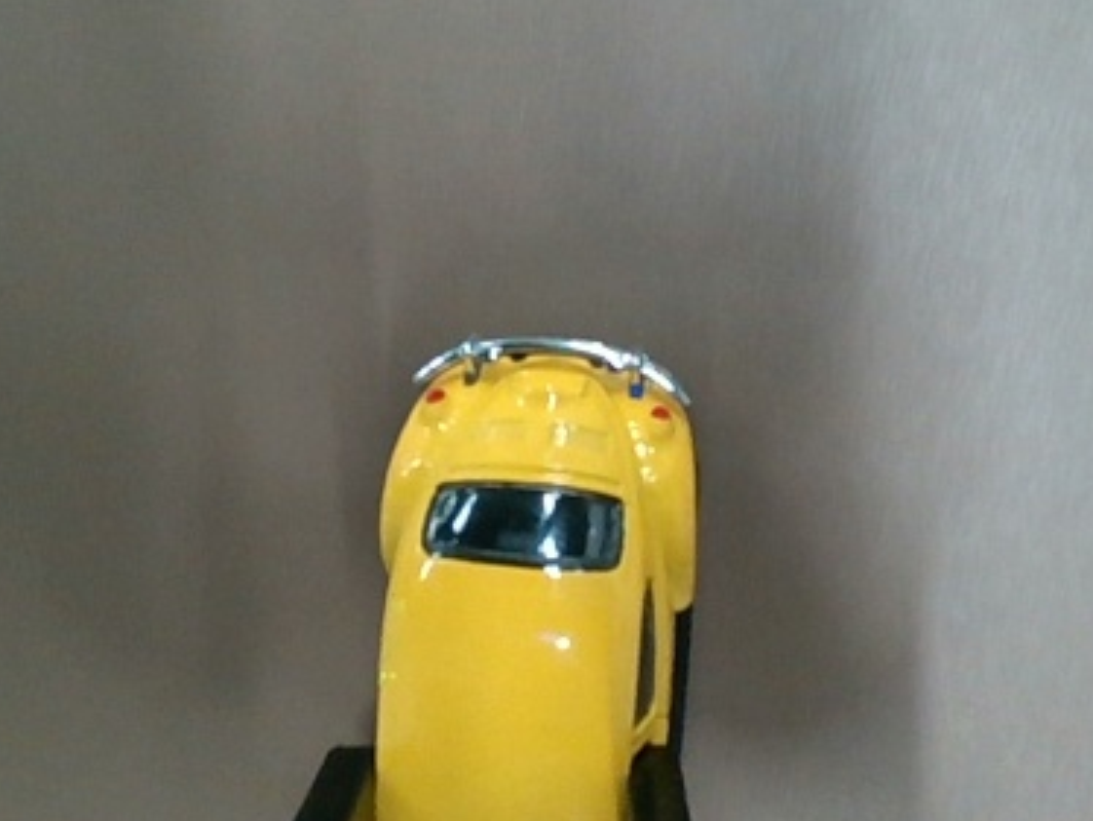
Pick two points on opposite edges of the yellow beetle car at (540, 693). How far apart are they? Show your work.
True span ≈ 4.1 cm
Edge pixels: (377, 687), (678, 699)
Span in pixels = √((678 − 377)² + (699 − 687)²) = 301 px
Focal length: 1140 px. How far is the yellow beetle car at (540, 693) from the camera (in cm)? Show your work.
Distance = focal length × true span ÷ span in pixels = 1140 × 4.1 ÷ 301 = 15.5 cm
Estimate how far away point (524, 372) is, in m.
0.154
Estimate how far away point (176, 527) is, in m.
0.183
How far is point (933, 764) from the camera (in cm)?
16.9
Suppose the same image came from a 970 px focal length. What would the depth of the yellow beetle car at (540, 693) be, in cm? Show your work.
Distance = focal length × true span ÷ span in pixels = 970 × 4.1 ÷ 301 = 13.2 cm
